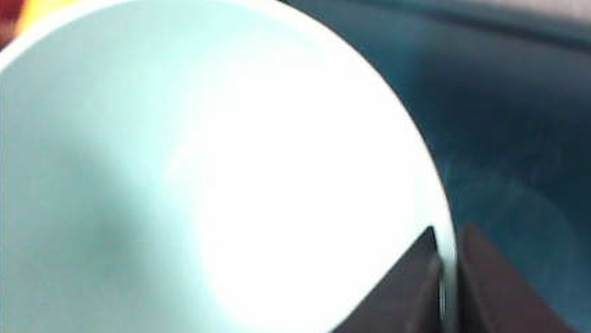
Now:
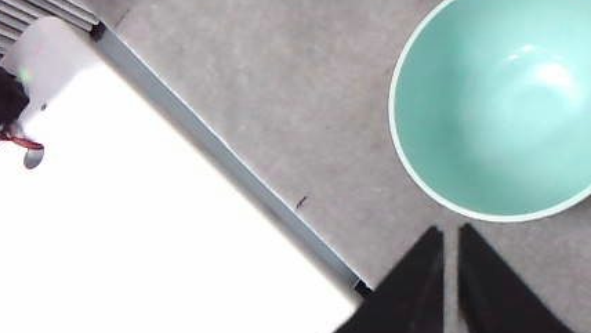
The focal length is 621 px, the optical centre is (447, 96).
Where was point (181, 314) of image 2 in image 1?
out of view
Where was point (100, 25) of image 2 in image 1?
out of view
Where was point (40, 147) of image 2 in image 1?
out of view
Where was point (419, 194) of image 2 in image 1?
out of view
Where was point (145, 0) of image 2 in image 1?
out of view
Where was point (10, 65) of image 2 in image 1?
out of view
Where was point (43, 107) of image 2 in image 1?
out of view
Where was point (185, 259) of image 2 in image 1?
out of view
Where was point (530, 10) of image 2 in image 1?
out of view
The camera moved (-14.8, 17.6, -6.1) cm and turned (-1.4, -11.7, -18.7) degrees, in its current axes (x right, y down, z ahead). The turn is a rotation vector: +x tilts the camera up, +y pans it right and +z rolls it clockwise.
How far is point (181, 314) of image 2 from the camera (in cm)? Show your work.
Match in image 1: out of view, so can't triangulate
Depth by eye ≈ 36.9 cm
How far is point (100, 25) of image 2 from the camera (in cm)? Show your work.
Match in image 1: out of view, so can't triangulate
Depth by eye ≈ 48.6 cm
